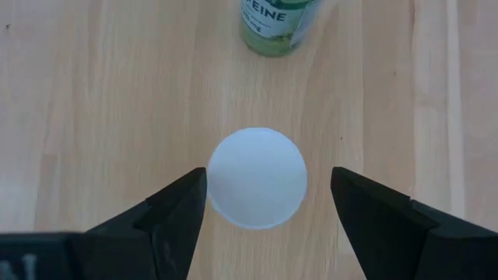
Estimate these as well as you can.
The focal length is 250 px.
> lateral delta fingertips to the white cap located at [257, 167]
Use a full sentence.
The side offset from the fingertips to the white cap located at [257, 167] works out to 0.3in to the left.
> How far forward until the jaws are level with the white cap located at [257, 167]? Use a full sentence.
Moving straight along its axis, the tool tip reaches the level of the white cap located at [257, 167] after 0.4in.
